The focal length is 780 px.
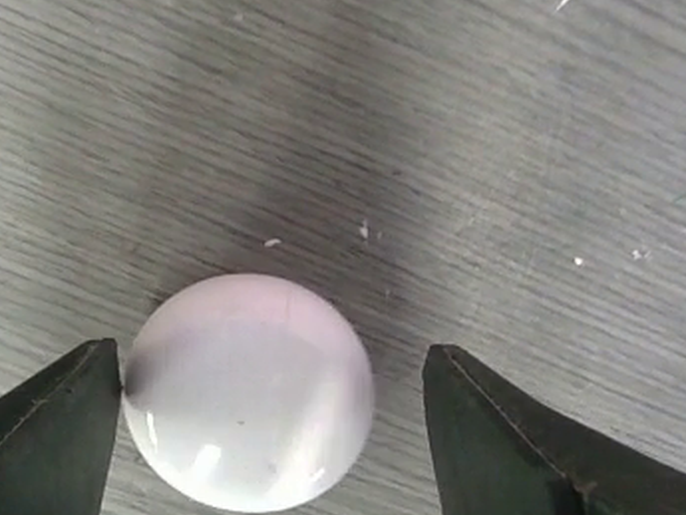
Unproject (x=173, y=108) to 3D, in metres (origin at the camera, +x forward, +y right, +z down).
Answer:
(0.146, -0.032, -0.028)

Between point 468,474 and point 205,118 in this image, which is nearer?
point 468,474

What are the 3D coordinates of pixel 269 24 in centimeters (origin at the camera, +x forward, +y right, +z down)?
(14.3, -1.4, -4.3)

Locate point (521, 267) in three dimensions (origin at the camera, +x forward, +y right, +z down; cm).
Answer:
(16.3, 3.6, 0.2)

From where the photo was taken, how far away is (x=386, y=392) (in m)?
0.170

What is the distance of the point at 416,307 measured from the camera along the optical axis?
0.537 feet

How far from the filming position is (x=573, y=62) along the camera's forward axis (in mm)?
150

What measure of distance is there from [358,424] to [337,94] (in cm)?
6.3

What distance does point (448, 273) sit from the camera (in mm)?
162

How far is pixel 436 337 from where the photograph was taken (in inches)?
6.55

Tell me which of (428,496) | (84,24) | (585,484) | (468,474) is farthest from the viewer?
(428,496)

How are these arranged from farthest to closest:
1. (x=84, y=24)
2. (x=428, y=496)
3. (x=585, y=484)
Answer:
(x=428, y=496)
(x=84, y=24)
(x=585, y=484)

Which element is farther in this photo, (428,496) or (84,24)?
(428,496)

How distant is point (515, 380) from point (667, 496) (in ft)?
0.309

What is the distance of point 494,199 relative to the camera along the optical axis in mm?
158

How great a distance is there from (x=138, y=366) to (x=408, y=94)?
0.073 metres

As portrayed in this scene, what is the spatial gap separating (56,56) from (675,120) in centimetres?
11.8

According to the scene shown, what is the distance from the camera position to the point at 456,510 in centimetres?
12.5

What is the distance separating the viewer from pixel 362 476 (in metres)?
0.176

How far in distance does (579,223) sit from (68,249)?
10.3cm

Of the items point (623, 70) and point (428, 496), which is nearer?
point (623, 70)

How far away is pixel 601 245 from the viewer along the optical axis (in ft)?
0.534

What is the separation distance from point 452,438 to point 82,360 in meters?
0.062
